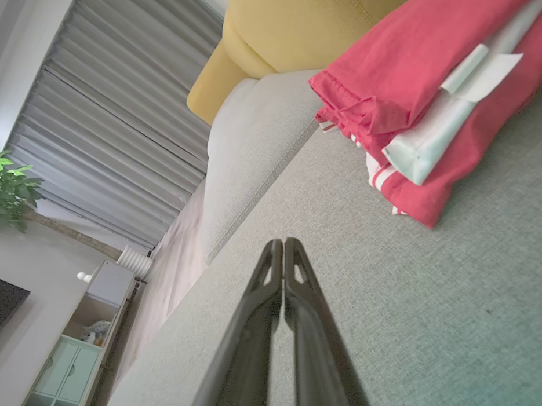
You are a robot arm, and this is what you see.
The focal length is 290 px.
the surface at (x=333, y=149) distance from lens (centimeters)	31
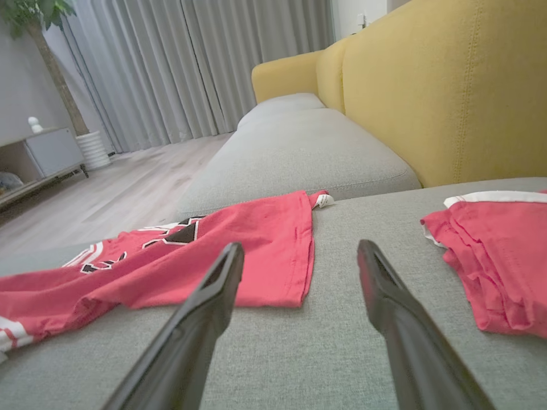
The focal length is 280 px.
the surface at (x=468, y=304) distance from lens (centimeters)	19
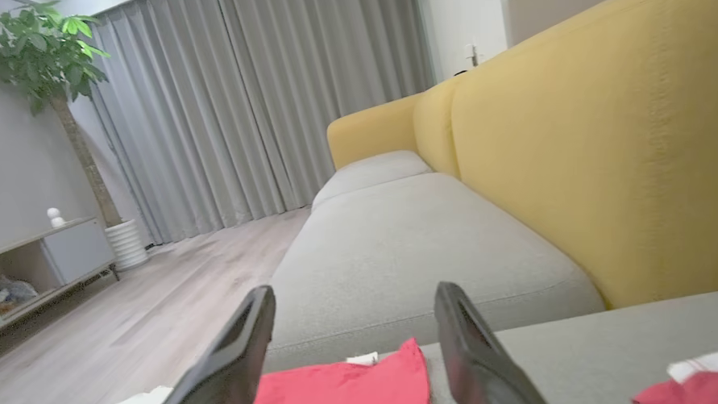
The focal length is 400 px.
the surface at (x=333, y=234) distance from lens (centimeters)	97
